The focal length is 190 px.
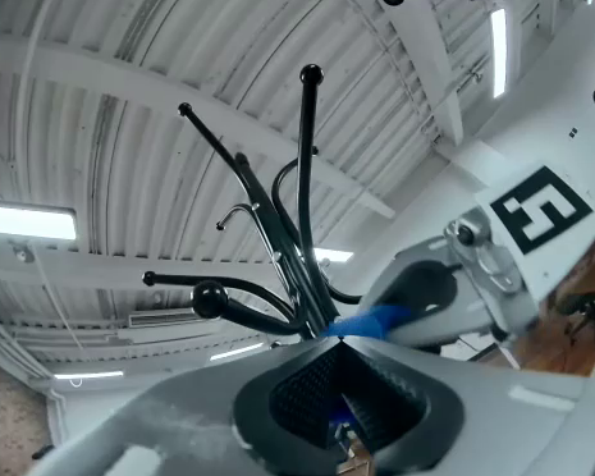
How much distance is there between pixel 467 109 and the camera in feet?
6.67

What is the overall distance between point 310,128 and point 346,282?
3.84m

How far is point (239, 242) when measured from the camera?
8.331ft

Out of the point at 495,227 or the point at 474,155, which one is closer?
the point at 495,227

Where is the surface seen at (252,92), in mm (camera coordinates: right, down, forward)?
(-395, -1139, 1343)

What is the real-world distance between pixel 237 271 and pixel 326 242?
1.58 m

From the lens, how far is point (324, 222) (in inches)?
115.27

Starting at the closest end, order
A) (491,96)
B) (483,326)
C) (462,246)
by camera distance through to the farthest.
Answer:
(483,326), (462,246), (491,96)

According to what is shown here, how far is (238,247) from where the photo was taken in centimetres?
258.9

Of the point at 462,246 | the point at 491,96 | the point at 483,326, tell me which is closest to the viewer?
the point at 483,326

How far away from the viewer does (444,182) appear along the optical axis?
253.0 centimetres

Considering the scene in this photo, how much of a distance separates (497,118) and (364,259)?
3.50 metres

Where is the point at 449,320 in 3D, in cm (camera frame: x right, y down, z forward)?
(10.9, 6.2, 10.7)

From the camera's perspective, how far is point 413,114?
203.8 cm

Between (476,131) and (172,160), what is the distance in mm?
4061

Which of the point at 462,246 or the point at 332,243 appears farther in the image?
the point at 332,243

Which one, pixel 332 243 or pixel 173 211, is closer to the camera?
pixel 173 211

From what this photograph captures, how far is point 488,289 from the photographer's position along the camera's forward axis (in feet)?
0.31

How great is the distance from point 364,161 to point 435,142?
1576mm

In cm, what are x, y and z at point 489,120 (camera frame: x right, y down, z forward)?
(300.2, -198.9, 189.2)

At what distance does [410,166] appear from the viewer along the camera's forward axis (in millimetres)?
2858

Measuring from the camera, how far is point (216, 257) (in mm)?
2553

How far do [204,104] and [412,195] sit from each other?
10.448 feet
